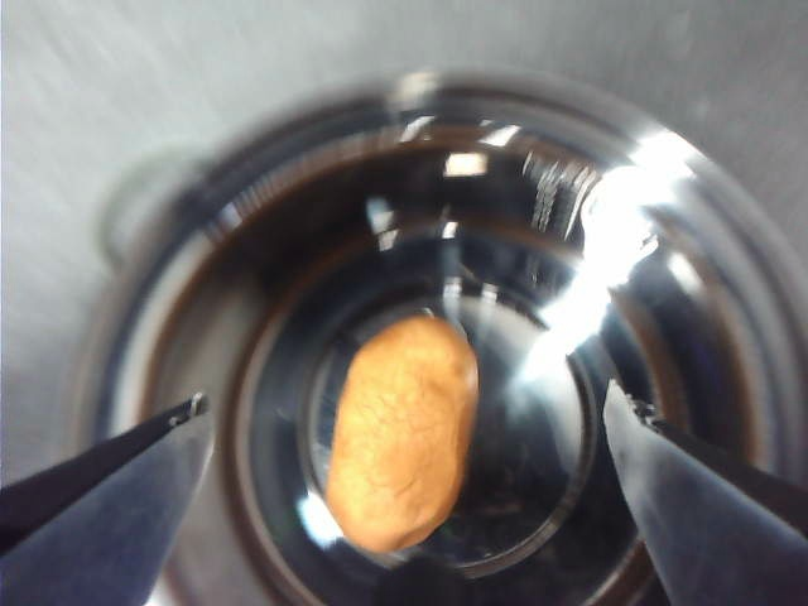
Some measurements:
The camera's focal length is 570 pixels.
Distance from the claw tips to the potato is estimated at 2.7 inches.
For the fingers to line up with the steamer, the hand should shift 2.2 inches right.
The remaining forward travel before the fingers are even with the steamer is 4.3 inches.
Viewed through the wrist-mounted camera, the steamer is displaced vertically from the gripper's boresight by 3.4 inches down.
